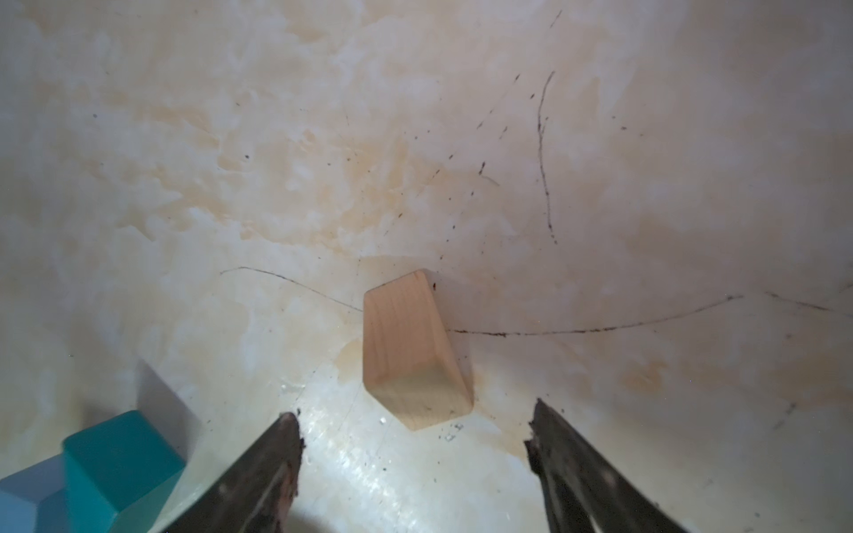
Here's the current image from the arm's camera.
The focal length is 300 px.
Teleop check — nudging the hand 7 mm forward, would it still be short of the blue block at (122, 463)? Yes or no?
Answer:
yes
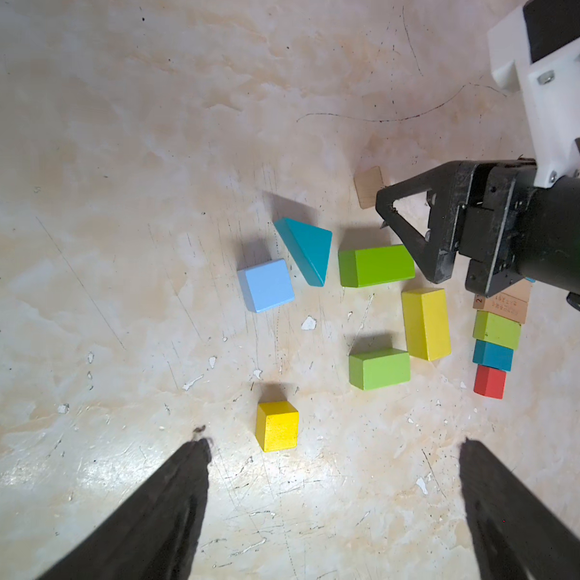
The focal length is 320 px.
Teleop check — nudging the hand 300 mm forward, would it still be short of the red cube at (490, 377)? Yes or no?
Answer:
no
